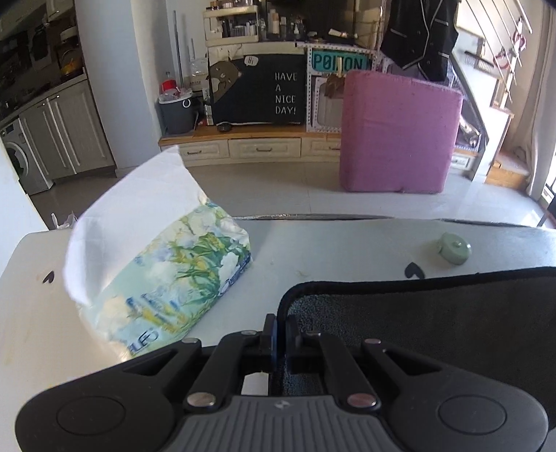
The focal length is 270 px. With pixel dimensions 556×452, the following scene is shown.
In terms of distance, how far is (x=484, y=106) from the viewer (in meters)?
1.40

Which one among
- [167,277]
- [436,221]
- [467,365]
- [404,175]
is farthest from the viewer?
[404,175]

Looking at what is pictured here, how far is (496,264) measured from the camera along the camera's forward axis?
301mm

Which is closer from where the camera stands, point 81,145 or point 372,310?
point 372,310

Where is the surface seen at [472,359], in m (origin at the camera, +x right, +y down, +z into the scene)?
(0.154, 0.099, 0.153)

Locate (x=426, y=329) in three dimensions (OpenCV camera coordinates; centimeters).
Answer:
(10.2, 6.9, 15.6)

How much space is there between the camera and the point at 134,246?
0.683ft

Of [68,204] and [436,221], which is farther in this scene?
[68,204]

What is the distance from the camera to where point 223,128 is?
5.787 feet

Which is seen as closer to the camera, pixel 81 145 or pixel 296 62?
pixel 296 62

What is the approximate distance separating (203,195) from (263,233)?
10.5 cm

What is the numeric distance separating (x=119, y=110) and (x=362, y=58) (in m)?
1.61

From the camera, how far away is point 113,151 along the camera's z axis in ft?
5.78

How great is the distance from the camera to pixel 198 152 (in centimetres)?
180.7

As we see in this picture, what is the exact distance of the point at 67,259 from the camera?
0.16 metres

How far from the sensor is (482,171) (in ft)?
5.82

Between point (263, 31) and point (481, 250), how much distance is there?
5.494 ft

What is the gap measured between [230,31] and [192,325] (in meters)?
1.74

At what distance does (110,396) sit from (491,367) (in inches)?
10.13

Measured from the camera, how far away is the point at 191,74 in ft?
6.01

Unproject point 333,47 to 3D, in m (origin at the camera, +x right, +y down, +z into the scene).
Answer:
(0.316, -1.058, 1.321)

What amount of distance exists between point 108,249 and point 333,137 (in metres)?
1.73

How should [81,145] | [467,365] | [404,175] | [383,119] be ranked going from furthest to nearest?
[81,145] > [404,175] > [383,119] > [467,365]
